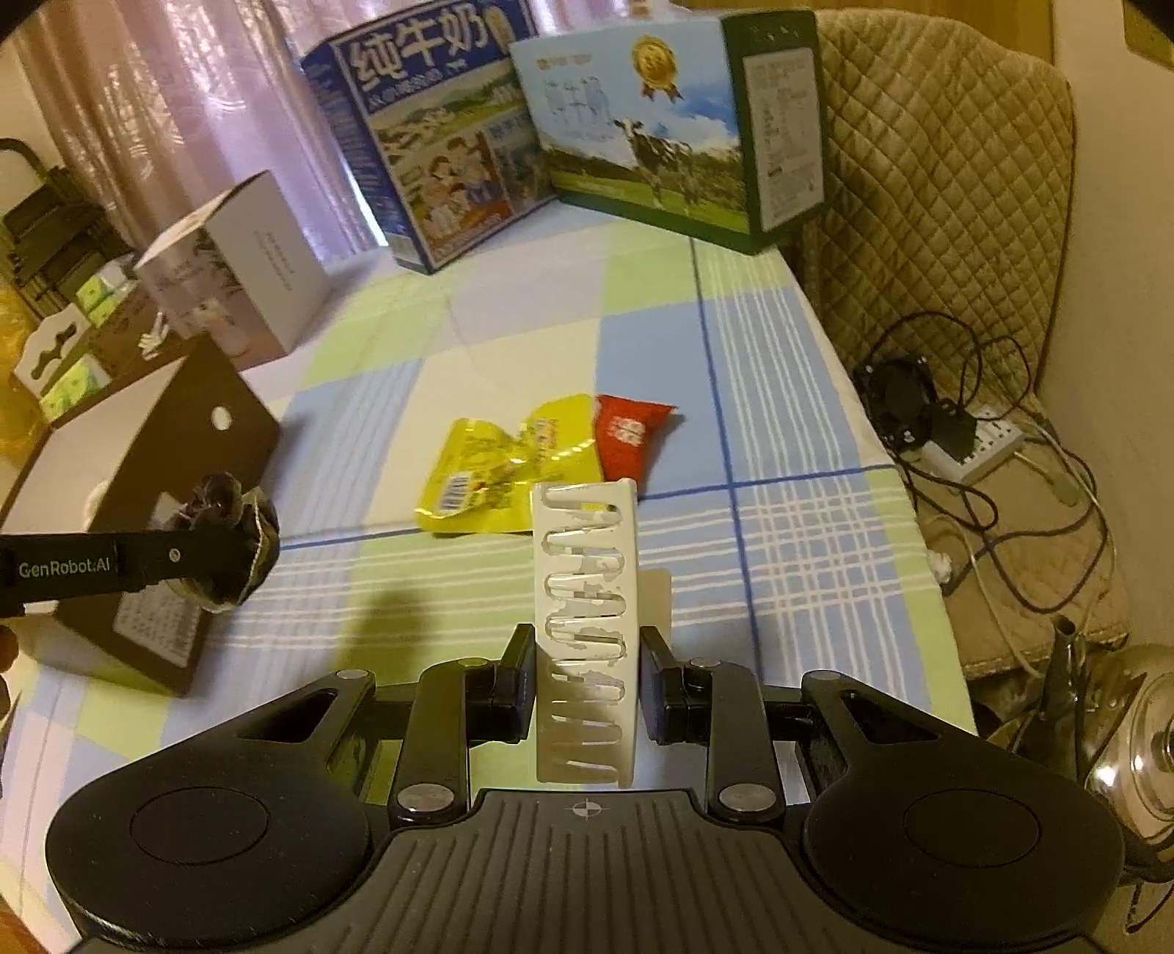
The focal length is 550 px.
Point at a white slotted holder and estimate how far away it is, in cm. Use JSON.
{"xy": [585, 551], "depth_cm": 12.8}
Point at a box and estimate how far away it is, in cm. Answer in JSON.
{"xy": [417, 91], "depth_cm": 38.8}
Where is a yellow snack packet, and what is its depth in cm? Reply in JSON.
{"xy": [478, 485], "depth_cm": 31.2}
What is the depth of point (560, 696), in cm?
12.6
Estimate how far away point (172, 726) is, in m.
0.269
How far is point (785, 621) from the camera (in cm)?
23.0
